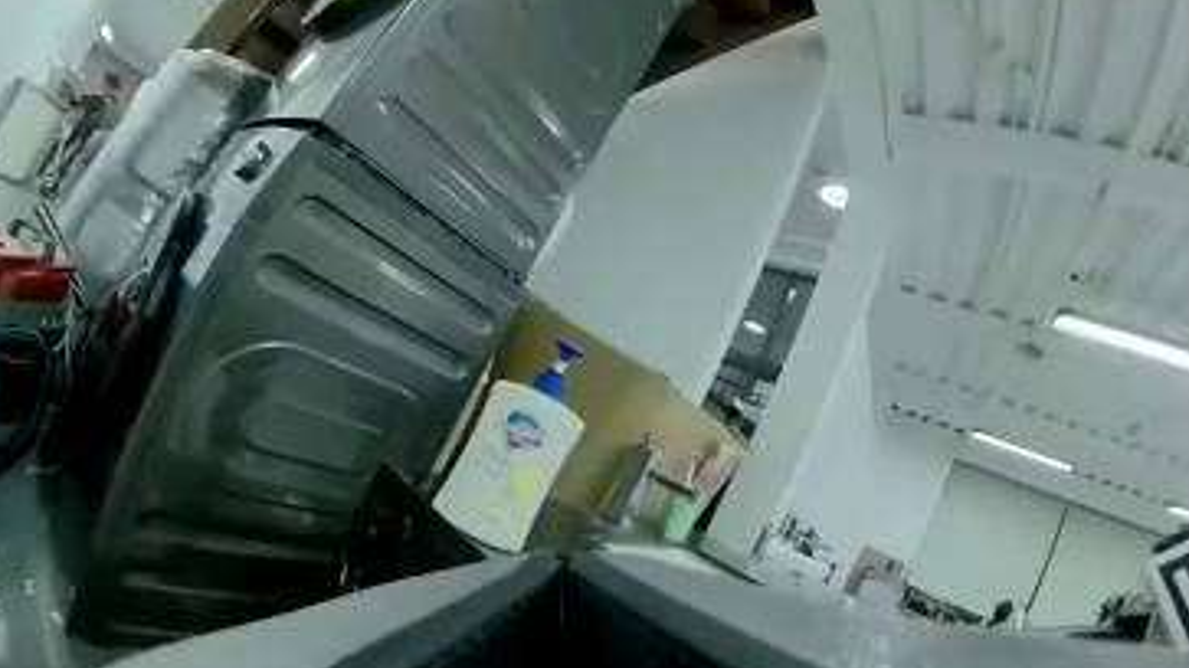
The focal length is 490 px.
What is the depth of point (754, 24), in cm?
181.6
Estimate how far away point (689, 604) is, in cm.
8.3
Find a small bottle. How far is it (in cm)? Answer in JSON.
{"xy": [532, 453], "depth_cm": 43.6}
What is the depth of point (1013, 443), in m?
4.233
